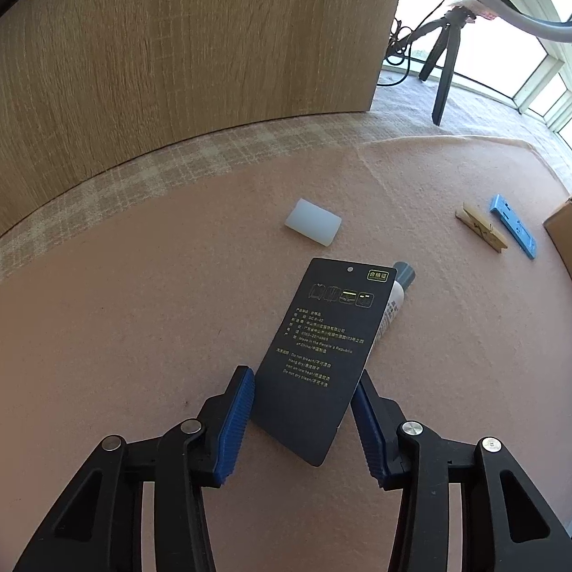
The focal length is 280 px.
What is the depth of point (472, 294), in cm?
17.9
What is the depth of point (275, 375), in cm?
12.4
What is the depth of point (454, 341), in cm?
16.1
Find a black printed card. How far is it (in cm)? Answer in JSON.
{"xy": [332, 345], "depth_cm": 11.9}
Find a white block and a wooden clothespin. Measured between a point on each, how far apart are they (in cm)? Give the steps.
White block: at (312, 222), depth: about 15.3 cm
Wooden clothespin: at (482, 228), depth: about 19.9 cm
Gap in the image plane: about 15.3 cm
Depth gap = 19.9 - 15.3 = 4.6 cm
Distance = sqrt(gap in the image plane^2 + depth gap^2) = sqrt(15.3^2 + 4.6^2) = 16.0 cm
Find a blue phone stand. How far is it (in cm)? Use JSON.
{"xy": [514, 226], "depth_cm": 22.2}
